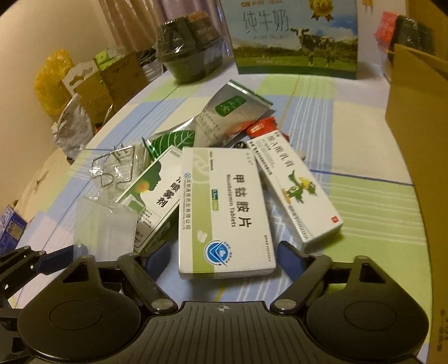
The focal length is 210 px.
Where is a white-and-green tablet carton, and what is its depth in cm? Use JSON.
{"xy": [224, 233], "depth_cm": 15.2}
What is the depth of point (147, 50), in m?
1.195
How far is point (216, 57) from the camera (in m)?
0.465
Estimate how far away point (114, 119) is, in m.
0.452
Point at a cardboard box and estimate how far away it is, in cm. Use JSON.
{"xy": [310, 216], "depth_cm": 15.6}
